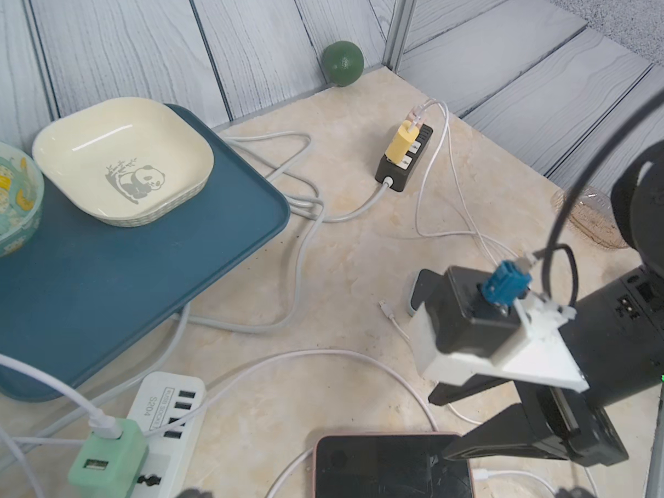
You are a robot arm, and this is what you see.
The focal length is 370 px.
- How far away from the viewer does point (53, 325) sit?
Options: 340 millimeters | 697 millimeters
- 340 millimeters
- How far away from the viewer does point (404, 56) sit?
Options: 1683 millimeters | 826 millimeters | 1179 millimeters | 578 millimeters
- 826 millimeters
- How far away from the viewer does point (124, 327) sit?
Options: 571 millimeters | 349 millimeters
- 349 millimeters
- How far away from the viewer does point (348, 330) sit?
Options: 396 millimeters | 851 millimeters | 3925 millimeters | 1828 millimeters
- 396 millimeters
